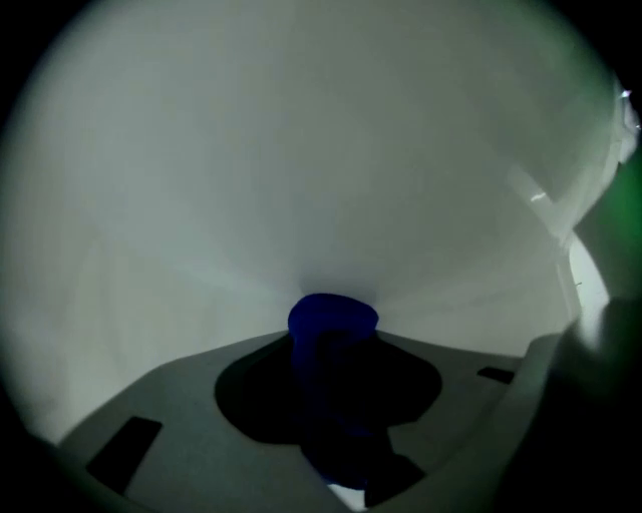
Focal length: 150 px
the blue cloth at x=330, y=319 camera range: 9.7 centimetres
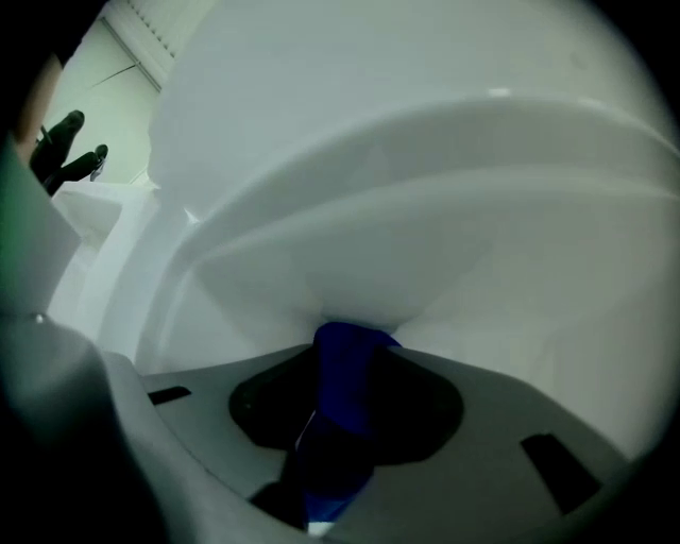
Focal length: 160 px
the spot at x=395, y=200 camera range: 7.8 centimetres
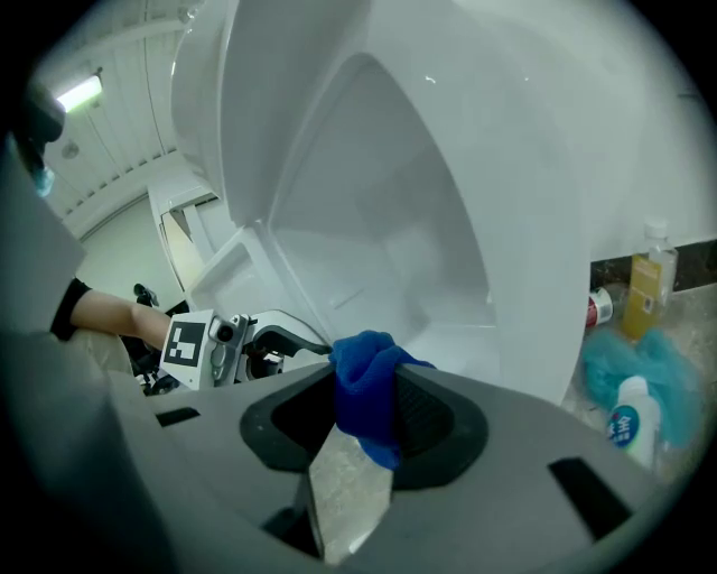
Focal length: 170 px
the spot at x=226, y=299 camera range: 32.3 centimetres
